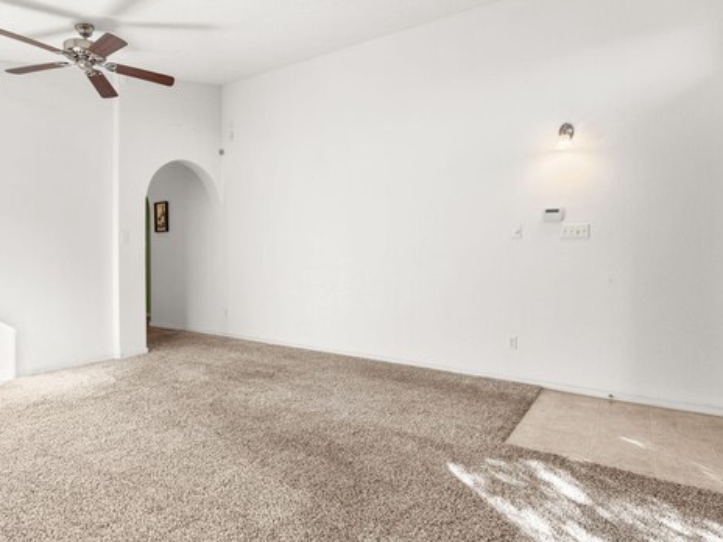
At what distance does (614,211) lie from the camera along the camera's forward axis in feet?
13.3

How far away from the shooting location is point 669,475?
284 cm

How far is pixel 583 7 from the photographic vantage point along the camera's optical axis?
13.4 ft

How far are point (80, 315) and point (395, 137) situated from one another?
140 inches

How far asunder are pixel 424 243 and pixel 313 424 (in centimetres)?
211

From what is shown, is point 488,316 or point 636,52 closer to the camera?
point 636,52

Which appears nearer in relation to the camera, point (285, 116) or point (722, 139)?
point (722, 139)

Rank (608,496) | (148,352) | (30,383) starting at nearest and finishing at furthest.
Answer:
(608,496) → (30,383) → (148,352)

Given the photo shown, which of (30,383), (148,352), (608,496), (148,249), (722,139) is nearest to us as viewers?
(608,496)

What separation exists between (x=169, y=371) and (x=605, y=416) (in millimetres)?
3606

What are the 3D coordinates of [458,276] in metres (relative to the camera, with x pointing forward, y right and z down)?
(4.76, 0.85, 0.04)

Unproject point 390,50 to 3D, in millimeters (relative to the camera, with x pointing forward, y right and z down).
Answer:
(5065, 270, -2118)

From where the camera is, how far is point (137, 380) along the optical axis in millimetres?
4562

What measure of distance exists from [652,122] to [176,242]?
5584 millimetres

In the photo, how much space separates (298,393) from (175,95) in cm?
375

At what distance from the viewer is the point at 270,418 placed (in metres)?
3.62

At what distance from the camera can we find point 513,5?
14.4ft

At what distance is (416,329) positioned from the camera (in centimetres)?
505

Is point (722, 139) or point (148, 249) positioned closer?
point (722, 139)

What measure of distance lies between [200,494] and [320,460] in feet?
2.22

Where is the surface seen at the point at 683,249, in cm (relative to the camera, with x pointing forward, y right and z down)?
(382, 222, -15)

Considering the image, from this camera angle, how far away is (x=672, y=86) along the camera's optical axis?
378 cm

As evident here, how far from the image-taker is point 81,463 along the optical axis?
2873 millimetres
